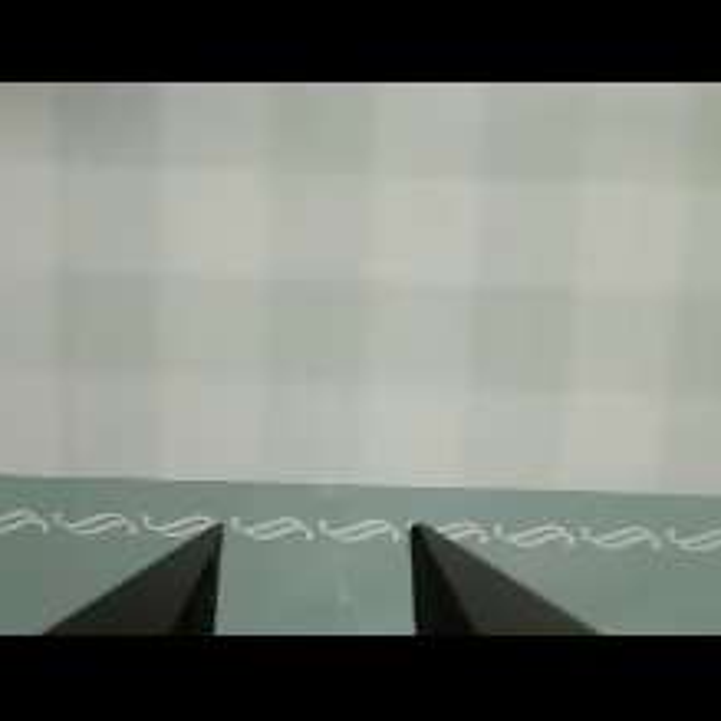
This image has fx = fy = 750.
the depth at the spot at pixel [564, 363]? 31.5 cm
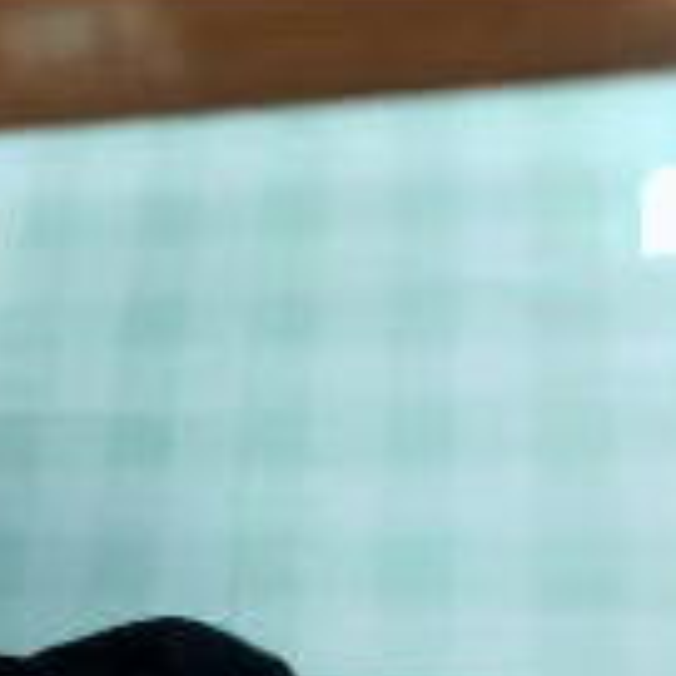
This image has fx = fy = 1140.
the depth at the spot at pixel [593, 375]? 61.8 cm
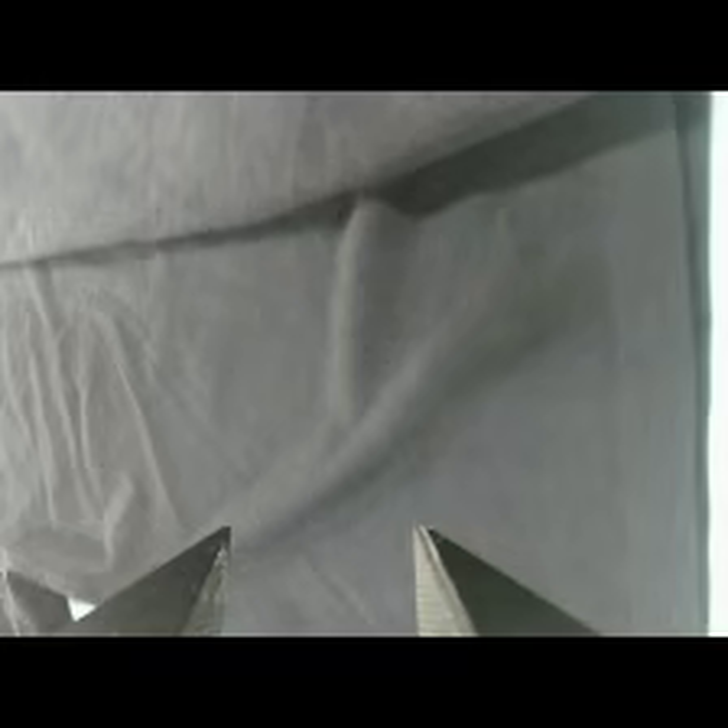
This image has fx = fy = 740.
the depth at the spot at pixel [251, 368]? 32.5 cm
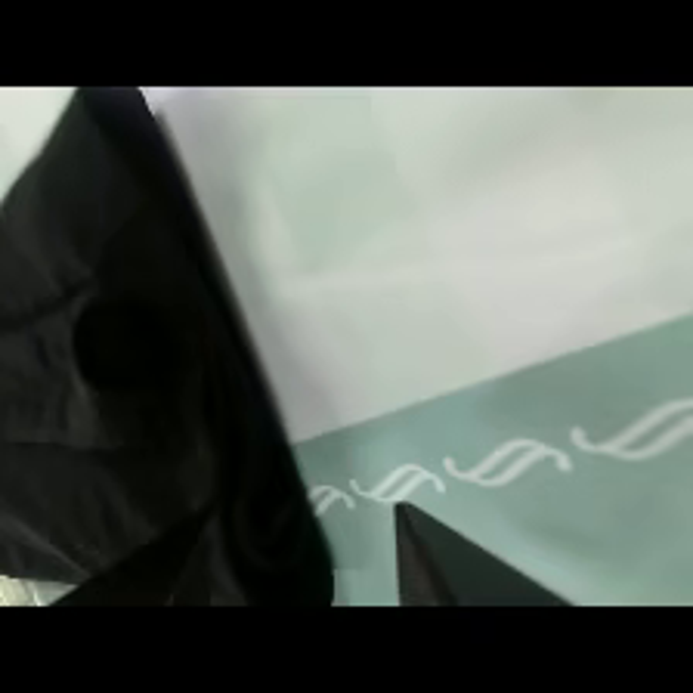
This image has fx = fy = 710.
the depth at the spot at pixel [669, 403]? 14.4 cm
